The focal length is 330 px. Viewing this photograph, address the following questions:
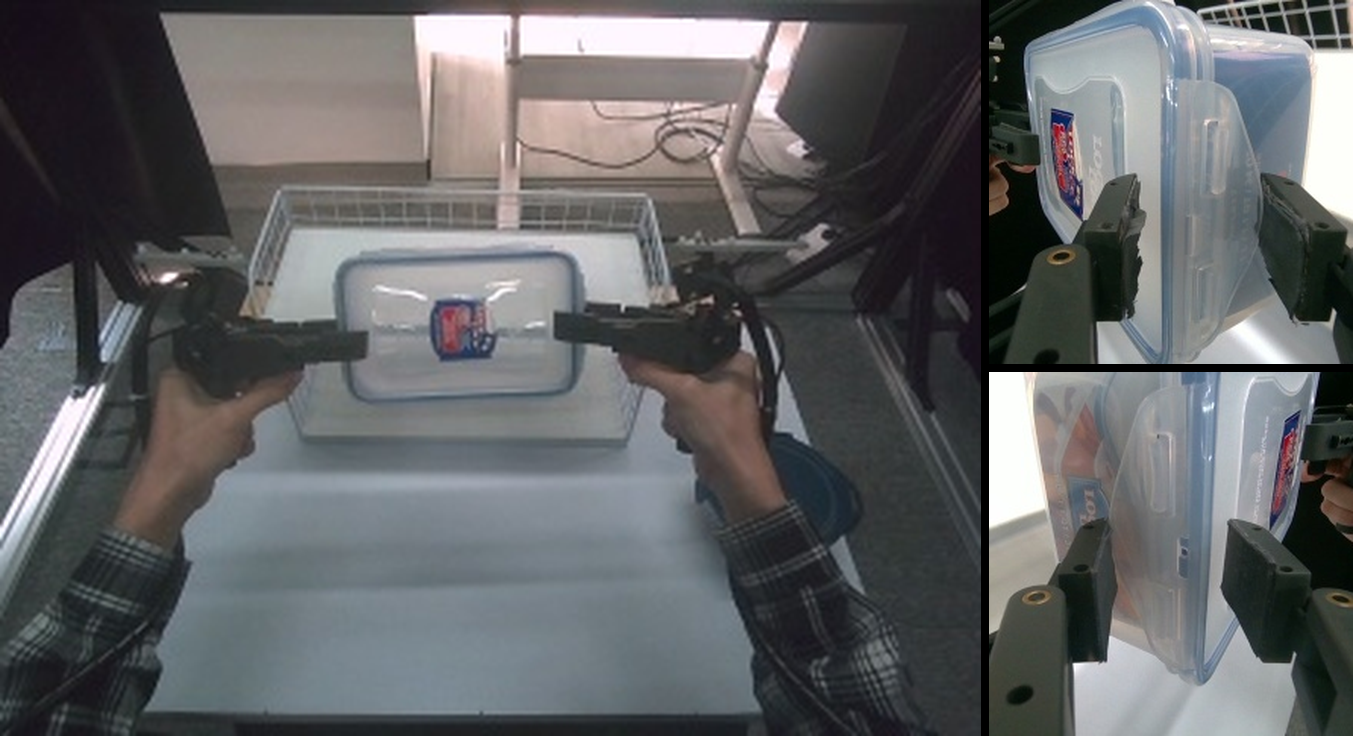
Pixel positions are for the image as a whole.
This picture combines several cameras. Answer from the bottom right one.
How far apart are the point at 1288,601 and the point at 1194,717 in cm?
34.4

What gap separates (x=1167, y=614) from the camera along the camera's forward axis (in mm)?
140

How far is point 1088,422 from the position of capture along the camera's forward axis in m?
0.123

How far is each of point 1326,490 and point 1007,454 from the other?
446mm

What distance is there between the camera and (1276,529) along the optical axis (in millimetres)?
230

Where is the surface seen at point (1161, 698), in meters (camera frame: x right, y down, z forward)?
(-0.012, 0.164, 0.372)

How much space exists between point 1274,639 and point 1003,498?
43.4 cm

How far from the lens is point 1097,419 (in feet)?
0.391

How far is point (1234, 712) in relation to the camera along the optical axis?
415 millimetres

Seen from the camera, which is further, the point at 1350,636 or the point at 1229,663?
the point at 1229,663

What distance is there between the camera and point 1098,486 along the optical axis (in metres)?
0.134

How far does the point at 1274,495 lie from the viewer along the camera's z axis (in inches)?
8.27

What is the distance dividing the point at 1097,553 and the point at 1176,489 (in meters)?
0.034

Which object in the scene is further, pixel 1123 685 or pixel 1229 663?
pixel 1229 663

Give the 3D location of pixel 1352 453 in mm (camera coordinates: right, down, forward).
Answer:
(131, -73, 247)

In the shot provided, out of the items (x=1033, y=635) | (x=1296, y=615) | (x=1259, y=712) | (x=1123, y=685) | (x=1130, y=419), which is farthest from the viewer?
(x=1259, y=712)

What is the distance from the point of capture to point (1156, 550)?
4.95 inches
